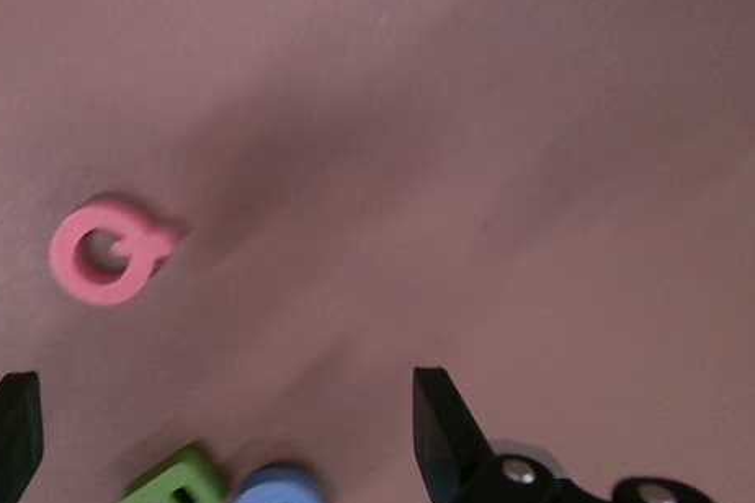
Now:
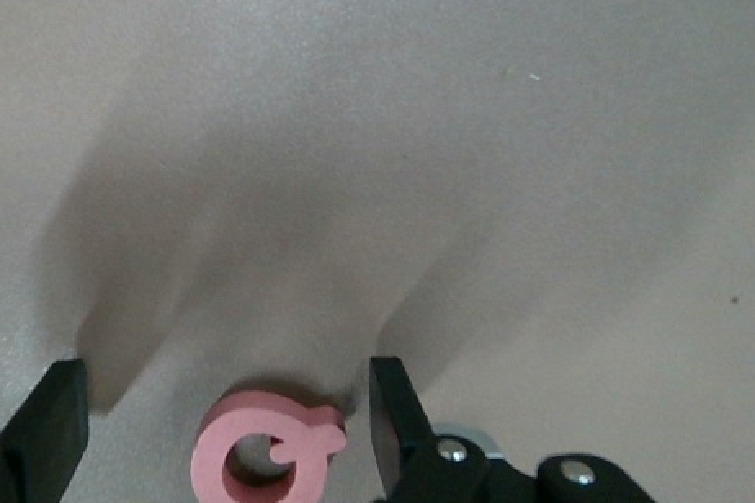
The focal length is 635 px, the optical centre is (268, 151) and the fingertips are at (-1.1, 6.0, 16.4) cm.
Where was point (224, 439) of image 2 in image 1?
[82, 225]
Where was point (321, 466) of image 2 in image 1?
[149, 264]
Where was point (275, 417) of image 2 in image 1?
[125, 220]
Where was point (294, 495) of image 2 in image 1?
[124, 281]
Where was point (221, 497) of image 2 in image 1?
[69, 268]
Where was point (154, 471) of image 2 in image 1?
[26, 242]
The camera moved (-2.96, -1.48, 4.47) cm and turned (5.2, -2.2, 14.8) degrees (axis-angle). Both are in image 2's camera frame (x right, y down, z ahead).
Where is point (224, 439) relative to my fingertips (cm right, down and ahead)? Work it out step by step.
Match in image 1: (82, 225)
Lens distortion: small
Without the rotation = (82, 225) rotated by (-5.2, 2.2, -14.8) degrees = (137, 325)
Disparity in y = 325 - 439 = -114 px
Pixels from centre = 325 - 151 = 174 px
Depth = (focal length * move down - pixels from centre * move ahead) / disparity = (635 * (-1.48) - 174 * 4.47) / (-114) = (-939.8 - 777.78) / (-114) = -1717.58 / (-114) = 15.1 cm
Right of the camera = (x - centre x) * depth / focal length = (224 - 268) * 15.1 / 635 = -1.0 cm
Down from the camera = (y - centre y) * depth / focal length = (439 - 151) * 15.1 / 635 = 6.8 cm
From the fingertips = (right, down, depth) - fingertips = (-1.0, 6.8, 15.1) - (-1.1, 6.0, 16.4) = (0.1, 0.8, -1.3) cm
Between the fingers? yes
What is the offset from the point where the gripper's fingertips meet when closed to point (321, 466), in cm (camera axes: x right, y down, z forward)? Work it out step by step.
Match in image 1: (149, 264)
Lens distortion: small
Without the rotation = (149, 264) rotated by (-5.2, 2.2, -14.8) degrees = (212, 347)
Disparity in y = 347 - 466 = -119 px
Pixels from centre = 347 - 151 = 196 px
Depth = (focal length * move down - pixels from centre * move ahead) / disparity = (635 * (-1.48) - 196 * 4.47) / (-119) = (-939.8 - 876.12) / (-119) = -1815.92 / (-119) = 15.3 cm
Right of the camera = (x - centre x) * depth / focal length = (321 - 268) * 15.3 / 635 = 1.3 cm
Down from the camera = (y - centre y) * depth / focal length = (466 - 151) * 15.3 / 635 = 7.6 cm
From the fingertips = (right, down, depth) - fingertips = (1.3, 7.6, 15.3) - (-1.1, 6.0, 16.4) = (2.4, 1.6, -1.1) cm
Between the fingers? maybe
